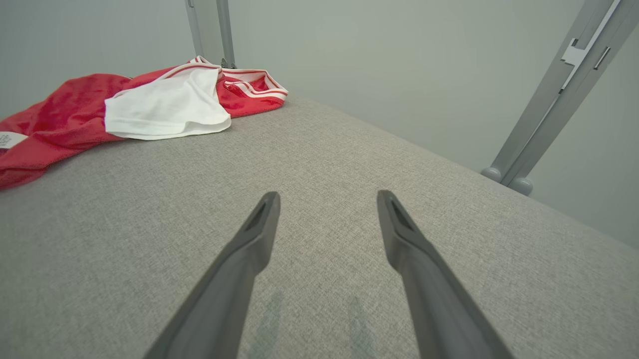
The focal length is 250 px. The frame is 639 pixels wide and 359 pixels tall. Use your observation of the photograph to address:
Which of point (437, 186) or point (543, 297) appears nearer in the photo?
point (543, 297)

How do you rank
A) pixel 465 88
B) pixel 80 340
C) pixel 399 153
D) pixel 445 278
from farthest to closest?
pixel 465 88 → pixel 399 153 → pixel 80 340 → pixel 445 278

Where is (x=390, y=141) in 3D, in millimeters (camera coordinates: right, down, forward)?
(94, -48, 321)

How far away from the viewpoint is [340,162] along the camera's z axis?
0.255 m

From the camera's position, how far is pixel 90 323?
0.424 ft

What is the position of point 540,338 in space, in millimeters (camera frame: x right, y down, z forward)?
(129, 93, 135)

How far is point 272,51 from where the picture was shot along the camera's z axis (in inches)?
29.70

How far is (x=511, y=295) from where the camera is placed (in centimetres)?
15.5

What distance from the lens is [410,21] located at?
48.6 centimetres

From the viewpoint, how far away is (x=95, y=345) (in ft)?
0.400

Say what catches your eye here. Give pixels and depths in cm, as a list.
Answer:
- garment (65, 119): 26.2 cm

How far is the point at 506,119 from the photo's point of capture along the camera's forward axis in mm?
457

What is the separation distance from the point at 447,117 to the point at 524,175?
0.190 metres

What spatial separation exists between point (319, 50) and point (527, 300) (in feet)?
2.171

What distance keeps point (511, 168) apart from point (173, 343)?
1.999 feet

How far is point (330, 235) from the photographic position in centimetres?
18.0

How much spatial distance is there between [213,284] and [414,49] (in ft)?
1.894

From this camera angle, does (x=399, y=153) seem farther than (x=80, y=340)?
Yes
